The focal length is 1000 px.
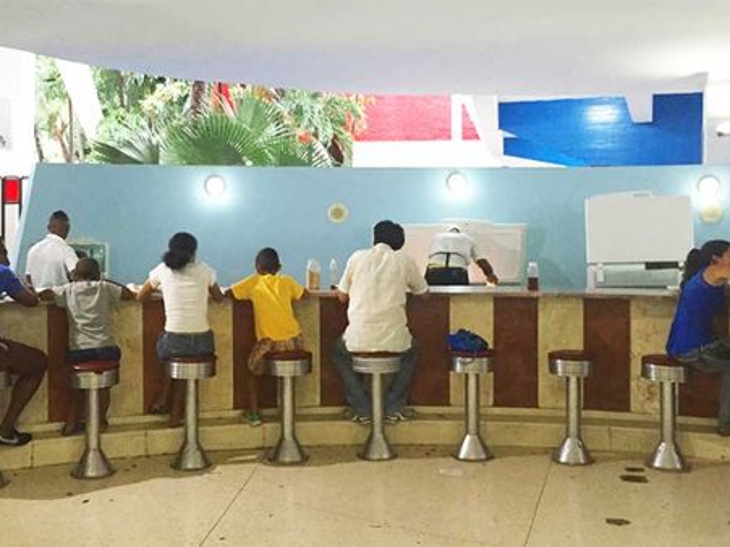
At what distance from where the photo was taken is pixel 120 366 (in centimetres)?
691

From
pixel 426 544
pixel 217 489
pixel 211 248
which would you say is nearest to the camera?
pixel 426 544

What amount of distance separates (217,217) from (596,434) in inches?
200

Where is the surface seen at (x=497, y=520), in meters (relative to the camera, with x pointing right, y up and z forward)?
(0.69, -1.29, 5.22)

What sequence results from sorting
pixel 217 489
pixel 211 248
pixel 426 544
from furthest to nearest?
pixel 211 248
pixel 217 489
pixel 426 544

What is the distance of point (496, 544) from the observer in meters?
4.82

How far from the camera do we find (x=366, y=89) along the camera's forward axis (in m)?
11.4

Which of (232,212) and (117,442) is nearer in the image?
(117,442)

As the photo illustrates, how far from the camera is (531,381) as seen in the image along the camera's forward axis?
7.08 meters

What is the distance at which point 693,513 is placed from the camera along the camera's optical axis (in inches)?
208

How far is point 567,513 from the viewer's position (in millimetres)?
5316

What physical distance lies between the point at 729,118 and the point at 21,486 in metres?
8.00

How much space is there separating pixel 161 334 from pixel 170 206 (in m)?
3.59

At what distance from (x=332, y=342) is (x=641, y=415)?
2233 millimetres

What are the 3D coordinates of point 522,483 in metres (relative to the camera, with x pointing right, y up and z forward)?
(0.94, -1.25, 5.95)

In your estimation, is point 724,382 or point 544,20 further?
point 544,20

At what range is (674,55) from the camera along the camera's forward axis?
9373 millimetres

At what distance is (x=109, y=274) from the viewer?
10.1m

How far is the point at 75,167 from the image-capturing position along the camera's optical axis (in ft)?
32.9

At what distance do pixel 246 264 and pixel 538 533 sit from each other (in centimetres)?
608

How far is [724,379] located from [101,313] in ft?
13.1

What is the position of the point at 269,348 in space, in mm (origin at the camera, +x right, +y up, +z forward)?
(-650, -513, 6833)
